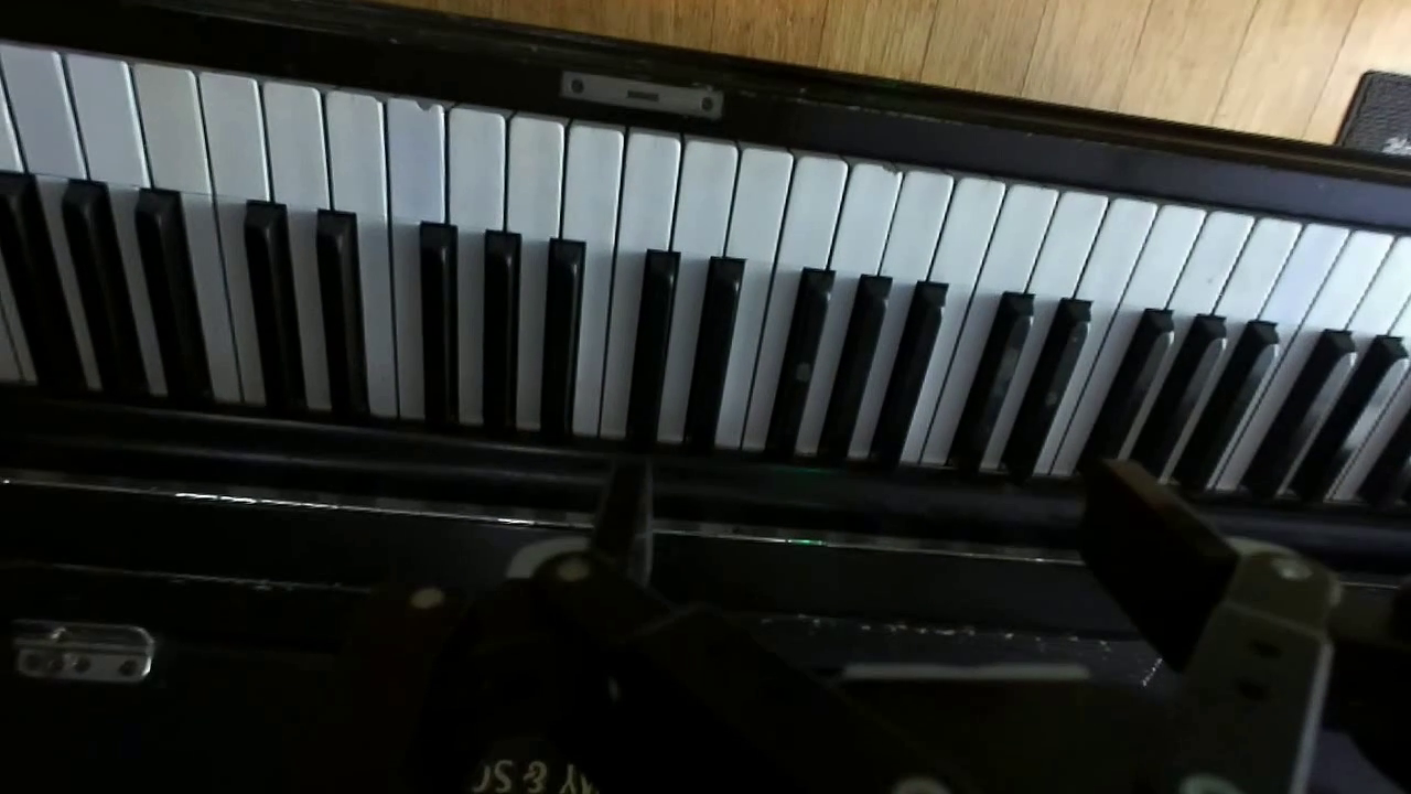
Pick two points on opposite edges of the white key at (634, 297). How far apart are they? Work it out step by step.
Actual size ≈ 14.6 cm
Endpoints: (618, 438), (655, 132)
Size in pixels = √((655 - 618)² + (438 - 132)²) = 308 px
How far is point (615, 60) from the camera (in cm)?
35.0
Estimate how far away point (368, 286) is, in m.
0.35
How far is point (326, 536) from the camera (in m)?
0.33
